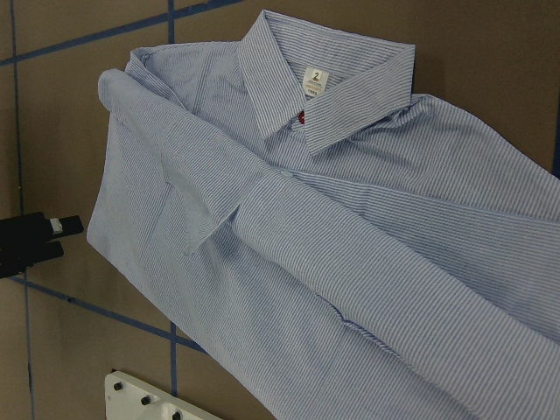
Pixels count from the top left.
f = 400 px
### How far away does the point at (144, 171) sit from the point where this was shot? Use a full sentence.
The depth of the point at (144, 171) is 50.2 cm.

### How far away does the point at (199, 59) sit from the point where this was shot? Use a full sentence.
The depth of the point at (199, 59) is 44.2 cm.

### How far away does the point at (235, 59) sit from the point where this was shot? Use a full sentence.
The depth of the point at (235, 59) is 41.7 cm.

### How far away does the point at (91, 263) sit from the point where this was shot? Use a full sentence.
The depth of the point at (91, 263) is 60.4 cm.

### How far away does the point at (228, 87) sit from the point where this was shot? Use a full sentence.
The depth of the point at (228, 87) is 42.5 cm.

